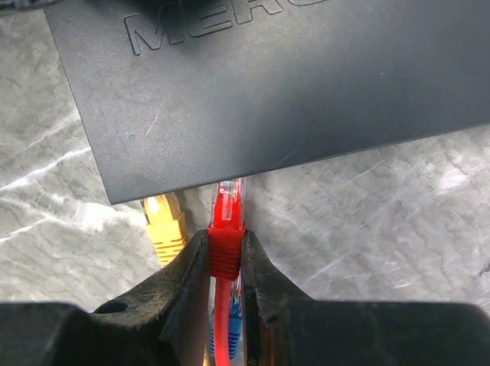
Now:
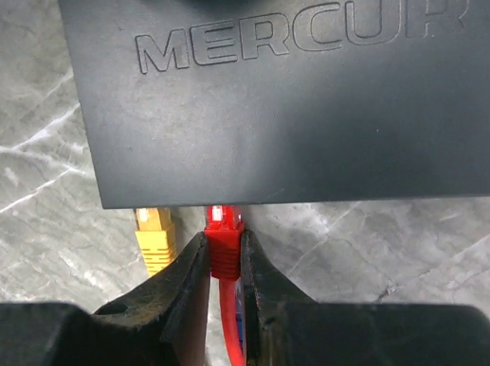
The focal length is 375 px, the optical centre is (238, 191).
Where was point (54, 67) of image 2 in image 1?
[39, 120]
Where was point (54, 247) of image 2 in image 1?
[26, 290]
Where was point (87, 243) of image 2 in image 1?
[61, 288]
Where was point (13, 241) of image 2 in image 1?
out of view
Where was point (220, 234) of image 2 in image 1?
moved
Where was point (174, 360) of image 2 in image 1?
on the gripper
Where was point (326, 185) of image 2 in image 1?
moved
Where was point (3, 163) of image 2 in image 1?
out of view
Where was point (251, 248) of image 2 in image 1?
on the gripper
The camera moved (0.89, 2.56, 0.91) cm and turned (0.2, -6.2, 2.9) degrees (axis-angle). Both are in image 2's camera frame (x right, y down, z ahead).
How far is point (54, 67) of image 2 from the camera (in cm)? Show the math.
In image 1: (39, 120)
Lens distortion: small
Without the rotation = (39, 120) rotated by (-0.2, 6.2, -2.9) degrees = (85, 133)
Shift in y = 133 - 67 = 66 px
Pixels from centre = 133 - 191 = -58 px
Depth = (focal length × move down - pixels from centre × move ahead) / shift = (375 × 2.56 - (-58) × 0.91) / 66 = (960 - (-52.78)) / 66 = 1012.78 / 66 = 15.3 cm
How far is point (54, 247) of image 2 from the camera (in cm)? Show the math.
In image 1: (26, 290)
Lens distortion: small
Without the rotation = (26, 290) rotated by (-0.2, 6.2, -2.9) degrees = (81, 295)
Shift in y = 295 - 247 = 48 px
Pixels from centre = 295 - 191 = 104 px
Depth = (focal length × move down - pixels from centre × move ahead) / shift = (375 × 2.56 - 104 × 0.91) / 48 = (960 - 94.64) / 48 = 865.36 / 48 = 18.0 cm
